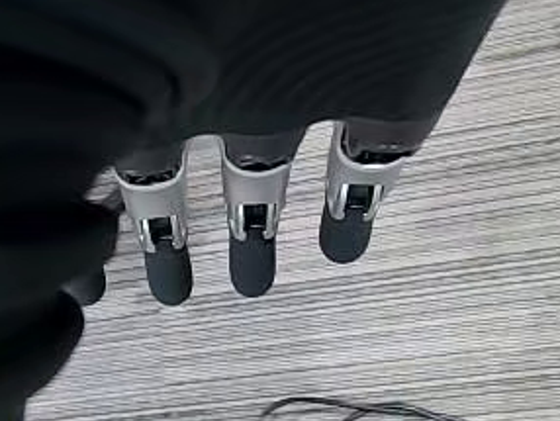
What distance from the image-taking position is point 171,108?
0.08 metres

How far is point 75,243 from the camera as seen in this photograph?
0.211ft

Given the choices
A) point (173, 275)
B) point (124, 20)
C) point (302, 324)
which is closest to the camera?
point (124, 20)

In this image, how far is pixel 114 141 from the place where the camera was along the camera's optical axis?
72 mm

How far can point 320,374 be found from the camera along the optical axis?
2.072ft

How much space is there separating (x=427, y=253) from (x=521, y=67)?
0.24 metres

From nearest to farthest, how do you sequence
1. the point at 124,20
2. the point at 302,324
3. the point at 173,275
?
the point at 124,20 → the point at 173,275 → the point at 302,324

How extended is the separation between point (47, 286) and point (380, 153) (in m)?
0.11

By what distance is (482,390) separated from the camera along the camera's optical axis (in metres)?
0.62

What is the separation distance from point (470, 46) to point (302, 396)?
1.847ft

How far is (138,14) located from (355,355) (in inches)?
23.81

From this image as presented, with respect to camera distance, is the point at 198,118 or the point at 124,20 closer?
the point at 124,20

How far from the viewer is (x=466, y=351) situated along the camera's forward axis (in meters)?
0.64

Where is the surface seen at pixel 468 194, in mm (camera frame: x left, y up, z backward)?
(-197, 12, -703)

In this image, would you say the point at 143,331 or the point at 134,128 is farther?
the point at 143,331

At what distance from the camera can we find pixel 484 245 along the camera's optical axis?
678 millimetres

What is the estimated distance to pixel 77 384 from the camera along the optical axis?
649 mm

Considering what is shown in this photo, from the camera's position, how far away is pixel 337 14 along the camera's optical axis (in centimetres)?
7.9

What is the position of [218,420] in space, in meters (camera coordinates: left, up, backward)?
(0.063, -0.218, -0.620)

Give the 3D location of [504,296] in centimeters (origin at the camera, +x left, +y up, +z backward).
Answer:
(-22.4, -9.0, -65.7)

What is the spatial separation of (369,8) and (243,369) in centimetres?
59.2
